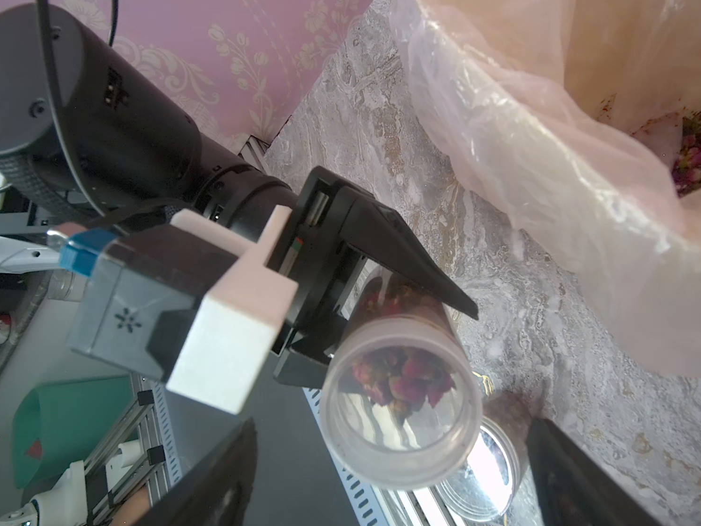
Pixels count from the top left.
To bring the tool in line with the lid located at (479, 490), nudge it right.
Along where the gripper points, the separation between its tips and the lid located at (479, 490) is 8 centimeters.
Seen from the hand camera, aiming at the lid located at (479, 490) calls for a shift down.
